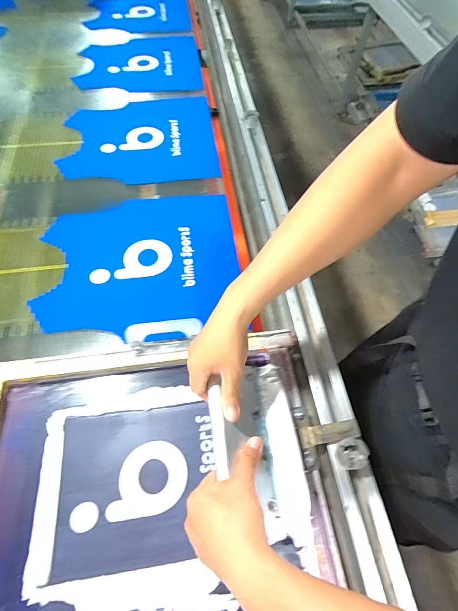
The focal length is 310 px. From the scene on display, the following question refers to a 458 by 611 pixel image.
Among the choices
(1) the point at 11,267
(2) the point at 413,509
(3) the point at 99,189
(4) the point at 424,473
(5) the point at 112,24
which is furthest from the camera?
(5) the point at 112,24

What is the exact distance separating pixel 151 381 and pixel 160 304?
145 mm

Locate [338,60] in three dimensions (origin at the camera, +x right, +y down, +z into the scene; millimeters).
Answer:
(739, -1644, 2109)

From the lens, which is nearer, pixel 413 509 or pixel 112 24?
pixel 413 509

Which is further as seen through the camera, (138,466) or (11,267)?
(11,267)

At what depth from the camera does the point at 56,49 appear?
1029mm

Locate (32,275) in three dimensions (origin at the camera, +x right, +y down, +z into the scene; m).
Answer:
(-0.379, -0.059, 0.604)

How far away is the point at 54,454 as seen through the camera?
1.495ft

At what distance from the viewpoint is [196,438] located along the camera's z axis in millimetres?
472

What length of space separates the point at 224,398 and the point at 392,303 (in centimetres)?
126.9

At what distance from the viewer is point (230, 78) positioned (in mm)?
892

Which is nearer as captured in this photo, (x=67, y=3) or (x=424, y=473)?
(x=424, y=473)

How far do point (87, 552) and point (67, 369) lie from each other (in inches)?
9.68

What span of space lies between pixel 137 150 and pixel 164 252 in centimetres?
32.4

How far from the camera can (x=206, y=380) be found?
40.7 cm

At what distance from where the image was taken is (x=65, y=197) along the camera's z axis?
0.70 metres

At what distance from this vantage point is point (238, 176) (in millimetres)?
748

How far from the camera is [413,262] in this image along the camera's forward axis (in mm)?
1404

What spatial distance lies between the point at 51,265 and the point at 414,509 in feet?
2.41

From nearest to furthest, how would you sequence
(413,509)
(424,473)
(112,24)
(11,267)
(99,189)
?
(424,473)
(413,509)
(11,267)
(99,189)
(112,24)

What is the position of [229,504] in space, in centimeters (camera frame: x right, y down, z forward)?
(0.1, 20.5, 32.4)

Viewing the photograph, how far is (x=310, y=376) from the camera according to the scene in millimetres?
495

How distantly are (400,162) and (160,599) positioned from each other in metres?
0.56
